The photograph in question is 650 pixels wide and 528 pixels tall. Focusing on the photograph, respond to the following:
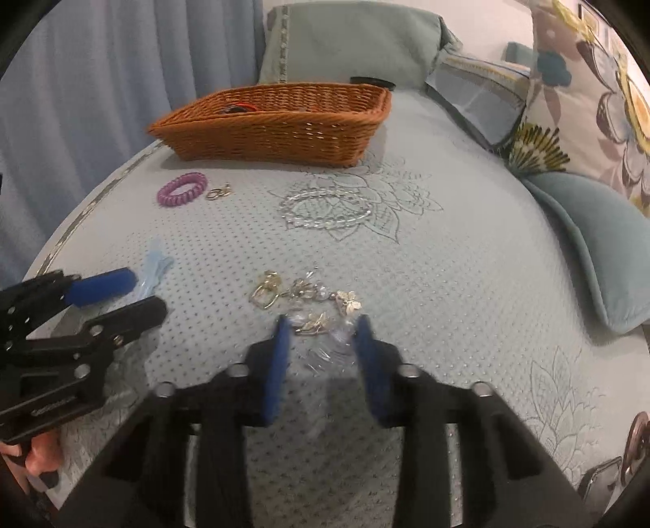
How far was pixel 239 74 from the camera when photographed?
31.67 inches

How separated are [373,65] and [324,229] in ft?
3.417

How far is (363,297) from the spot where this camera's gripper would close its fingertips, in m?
0.029

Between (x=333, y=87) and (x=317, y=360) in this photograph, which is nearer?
(x=317, y=360)

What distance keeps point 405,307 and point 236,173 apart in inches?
8.17

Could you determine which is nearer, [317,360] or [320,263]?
[317,360]

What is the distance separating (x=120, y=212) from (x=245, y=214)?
173mm

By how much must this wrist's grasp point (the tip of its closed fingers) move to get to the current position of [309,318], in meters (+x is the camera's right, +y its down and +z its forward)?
(-0.009, -0.007, 0.001)

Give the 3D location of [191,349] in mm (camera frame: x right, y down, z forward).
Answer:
(-73, 47, 117)

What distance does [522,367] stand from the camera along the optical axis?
107 millimetres

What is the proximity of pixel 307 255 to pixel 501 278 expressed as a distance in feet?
0.469

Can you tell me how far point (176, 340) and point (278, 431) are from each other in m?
0.076

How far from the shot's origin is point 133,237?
18.0 cm

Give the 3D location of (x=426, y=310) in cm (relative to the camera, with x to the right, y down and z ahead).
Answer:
(5.8, 2.7, 13.3)

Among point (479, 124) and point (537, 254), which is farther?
point (479, 124)

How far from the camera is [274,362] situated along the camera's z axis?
3.29 inches

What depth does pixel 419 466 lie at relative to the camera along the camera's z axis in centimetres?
4.0

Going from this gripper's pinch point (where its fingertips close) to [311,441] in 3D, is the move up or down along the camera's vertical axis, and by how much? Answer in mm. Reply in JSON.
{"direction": "down", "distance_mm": 42}

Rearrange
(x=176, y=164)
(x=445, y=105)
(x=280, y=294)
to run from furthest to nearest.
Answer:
(x=445, y=105) → (x=176, y=164) → (x=280, y=294)

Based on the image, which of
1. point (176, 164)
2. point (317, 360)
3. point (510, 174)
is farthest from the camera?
point (510, 174)

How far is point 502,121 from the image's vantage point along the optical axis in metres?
0.326

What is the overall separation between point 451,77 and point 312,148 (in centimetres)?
77.3

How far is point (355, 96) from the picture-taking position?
301 mm

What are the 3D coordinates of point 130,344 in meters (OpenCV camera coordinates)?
(-0.122, 0.051, 0.116)

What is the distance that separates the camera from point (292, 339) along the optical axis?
0.123 metres

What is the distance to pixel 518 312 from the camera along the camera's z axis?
13.2 cm

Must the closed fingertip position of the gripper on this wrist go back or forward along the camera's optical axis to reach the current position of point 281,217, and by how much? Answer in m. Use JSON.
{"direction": "forward", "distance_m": 0.057}
